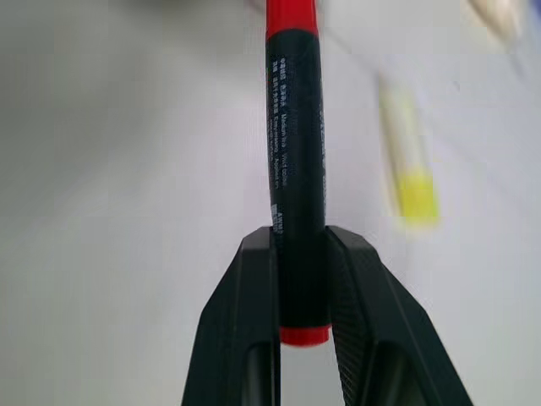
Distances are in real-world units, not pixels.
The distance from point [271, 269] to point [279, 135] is 0.040 m.
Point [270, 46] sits 0.097 m from the camera.
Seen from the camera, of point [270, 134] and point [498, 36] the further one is point [498, 36].
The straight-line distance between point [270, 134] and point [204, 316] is 0.054 m.
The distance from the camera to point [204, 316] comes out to 0.064 m.
